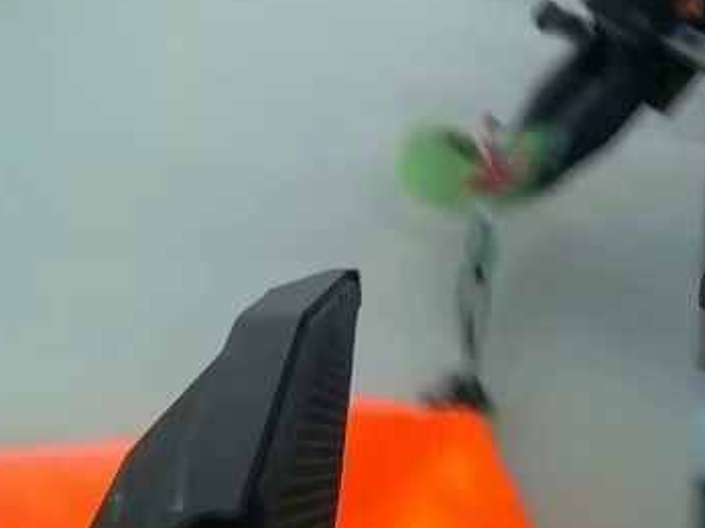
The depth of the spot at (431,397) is 26.4 cm.
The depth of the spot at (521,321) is 29.8 cm.
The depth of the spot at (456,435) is 22.6 cm.
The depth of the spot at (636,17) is 27.5 cm.
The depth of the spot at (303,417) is 7.5 cm.
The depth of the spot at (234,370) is 7.7 cm.
